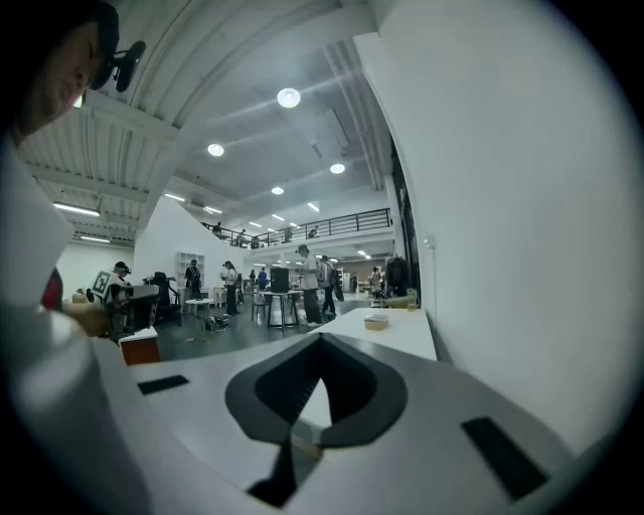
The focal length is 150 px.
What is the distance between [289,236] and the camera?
303.98 inches

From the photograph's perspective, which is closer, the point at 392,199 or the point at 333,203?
the point at 392,199

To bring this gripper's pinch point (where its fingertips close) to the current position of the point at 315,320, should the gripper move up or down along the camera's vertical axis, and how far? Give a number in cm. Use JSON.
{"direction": "down", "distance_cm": 130.8}

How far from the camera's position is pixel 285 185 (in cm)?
678.4

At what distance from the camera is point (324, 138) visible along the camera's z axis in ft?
14.015

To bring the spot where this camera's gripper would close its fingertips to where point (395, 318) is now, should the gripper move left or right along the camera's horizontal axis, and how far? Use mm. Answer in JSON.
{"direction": "right", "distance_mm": 510}

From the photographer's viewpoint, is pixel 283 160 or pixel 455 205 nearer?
pixel 455 205

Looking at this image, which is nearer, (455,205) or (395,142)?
(455,205)

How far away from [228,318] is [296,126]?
19.599ft

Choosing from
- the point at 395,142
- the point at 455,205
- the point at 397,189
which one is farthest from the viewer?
the point at 397,189

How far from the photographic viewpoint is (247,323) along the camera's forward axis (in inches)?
125.90

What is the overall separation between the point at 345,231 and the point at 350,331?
20.252ft

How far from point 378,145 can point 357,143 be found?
49.32 inches

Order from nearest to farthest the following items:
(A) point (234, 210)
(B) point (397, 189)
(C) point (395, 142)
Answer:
(C) point (395, 142), (B) point (397, 189), (A) point (234, 210)

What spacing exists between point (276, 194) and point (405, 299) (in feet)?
25.970

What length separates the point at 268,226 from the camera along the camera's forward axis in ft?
30.059

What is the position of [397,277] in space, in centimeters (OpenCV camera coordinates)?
(182.8, 46.7, 350.0)

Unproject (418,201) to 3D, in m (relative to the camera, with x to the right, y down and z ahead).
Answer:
(0.773, -0.464, 1.084)

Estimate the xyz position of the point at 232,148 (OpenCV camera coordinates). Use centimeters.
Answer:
(-334.9, -406.1, 437.8)

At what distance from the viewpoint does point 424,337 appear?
1.928ft

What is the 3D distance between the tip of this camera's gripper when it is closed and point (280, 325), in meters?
3.320

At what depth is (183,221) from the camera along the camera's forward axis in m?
4.064

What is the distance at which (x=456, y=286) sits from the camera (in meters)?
0.536

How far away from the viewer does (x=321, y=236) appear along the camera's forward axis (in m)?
6.794

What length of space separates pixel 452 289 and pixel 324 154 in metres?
5.982

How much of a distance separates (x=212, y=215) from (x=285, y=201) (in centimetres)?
545.7

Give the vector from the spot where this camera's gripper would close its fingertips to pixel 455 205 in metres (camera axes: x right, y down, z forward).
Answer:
(0.525, -0.260, 0.362)
